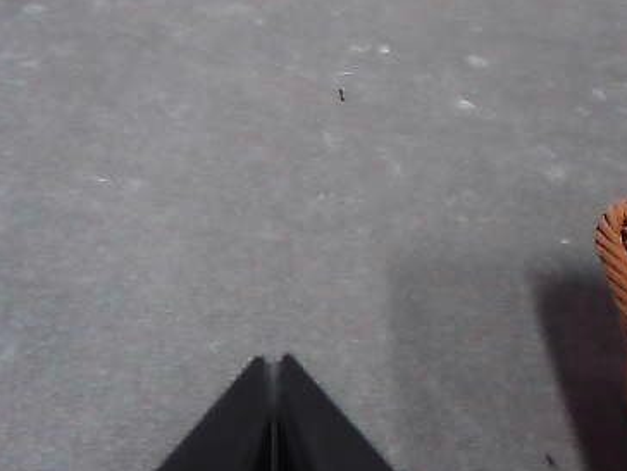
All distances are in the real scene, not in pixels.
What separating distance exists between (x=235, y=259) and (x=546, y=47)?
0.371m

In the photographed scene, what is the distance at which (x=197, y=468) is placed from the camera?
9.1cm

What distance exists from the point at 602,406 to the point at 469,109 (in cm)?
23.8

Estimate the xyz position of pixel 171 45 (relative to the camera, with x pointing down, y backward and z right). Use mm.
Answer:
(-126, -512, -95)

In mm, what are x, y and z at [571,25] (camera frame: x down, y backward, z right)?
(-176, -653, 214)

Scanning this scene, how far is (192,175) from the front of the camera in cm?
39.0

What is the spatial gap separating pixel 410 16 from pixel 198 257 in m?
0.359

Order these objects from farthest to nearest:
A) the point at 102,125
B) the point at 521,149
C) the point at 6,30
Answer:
the point at 6,30
the point at 521,149
the point at 102,125

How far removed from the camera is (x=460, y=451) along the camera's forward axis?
10.90 inches

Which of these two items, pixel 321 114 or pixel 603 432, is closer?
pixel 603 432

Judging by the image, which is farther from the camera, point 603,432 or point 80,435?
point 603,432

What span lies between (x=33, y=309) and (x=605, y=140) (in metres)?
0.351

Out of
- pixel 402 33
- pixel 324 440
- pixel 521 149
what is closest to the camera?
pixel 324 440

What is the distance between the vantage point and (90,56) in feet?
1.586

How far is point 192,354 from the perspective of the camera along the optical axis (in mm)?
293

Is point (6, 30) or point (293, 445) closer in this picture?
point (293, 445)

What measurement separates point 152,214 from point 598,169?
0.843 feet

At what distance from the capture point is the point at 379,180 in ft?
1.353

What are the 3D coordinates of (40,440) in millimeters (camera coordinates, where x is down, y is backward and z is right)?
(66, -254, -88)

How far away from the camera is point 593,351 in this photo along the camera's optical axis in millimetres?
327

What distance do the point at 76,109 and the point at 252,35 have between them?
0.542 feet

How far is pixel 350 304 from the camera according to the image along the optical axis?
32.9 cm

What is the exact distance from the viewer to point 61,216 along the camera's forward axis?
0.348 meters
